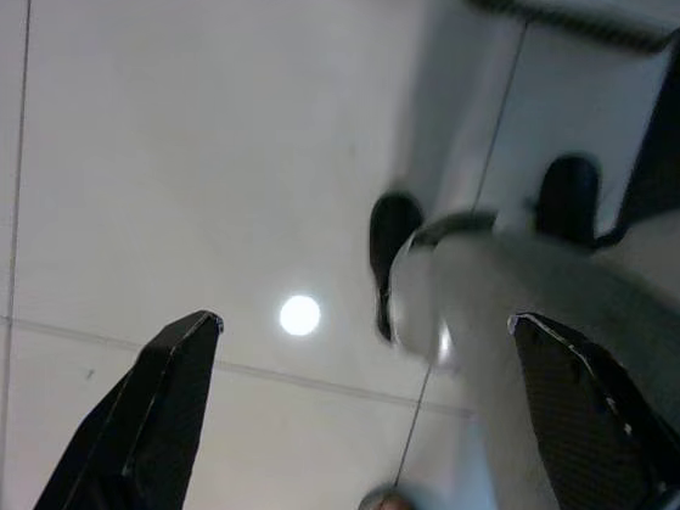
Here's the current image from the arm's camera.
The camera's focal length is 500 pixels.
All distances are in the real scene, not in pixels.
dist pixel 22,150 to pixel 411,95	0.441 m
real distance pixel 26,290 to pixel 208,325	0.592 m
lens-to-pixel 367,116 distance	0.547 m
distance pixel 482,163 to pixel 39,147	0.500 m
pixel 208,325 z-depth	0.103 m
